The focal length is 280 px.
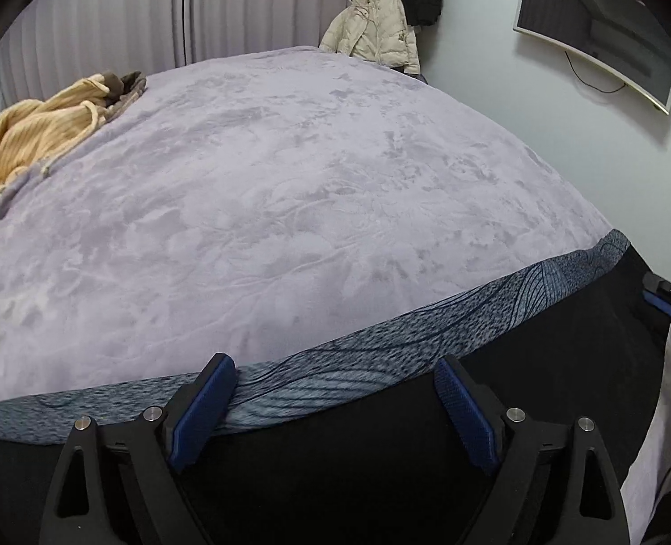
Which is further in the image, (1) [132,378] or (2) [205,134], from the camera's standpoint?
(2) [205,134]

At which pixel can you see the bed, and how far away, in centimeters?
(287, 200), 20.5 centimeters

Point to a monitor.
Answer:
(600, 30)

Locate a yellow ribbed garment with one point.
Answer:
[32, 133]

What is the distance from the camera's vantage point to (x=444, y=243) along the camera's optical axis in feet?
0.61

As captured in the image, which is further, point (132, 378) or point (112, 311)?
point (112, 311)

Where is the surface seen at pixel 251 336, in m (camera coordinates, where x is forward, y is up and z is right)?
(0.135, -0.033, -0.043)

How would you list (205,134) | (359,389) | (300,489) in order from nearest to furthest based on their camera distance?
(300,489)
(359,389)
(205,134)

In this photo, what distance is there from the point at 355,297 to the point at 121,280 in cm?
16.3

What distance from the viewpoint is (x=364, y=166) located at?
0.24m

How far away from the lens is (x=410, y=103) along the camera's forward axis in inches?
15.64

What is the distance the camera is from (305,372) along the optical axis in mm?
108

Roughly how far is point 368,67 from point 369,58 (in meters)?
0.88

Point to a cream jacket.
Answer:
(377, 34)

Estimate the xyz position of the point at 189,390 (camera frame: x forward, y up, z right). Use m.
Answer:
(0.078, -0.040, -0.050)

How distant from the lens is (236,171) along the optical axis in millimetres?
231

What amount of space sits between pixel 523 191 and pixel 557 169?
96.0 centimetres

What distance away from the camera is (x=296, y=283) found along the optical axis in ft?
0.52

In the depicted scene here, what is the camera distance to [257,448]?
0.289ft

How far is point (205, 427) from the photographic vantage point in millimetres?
74

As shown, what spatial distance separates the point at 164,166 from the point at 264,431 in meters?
0.28
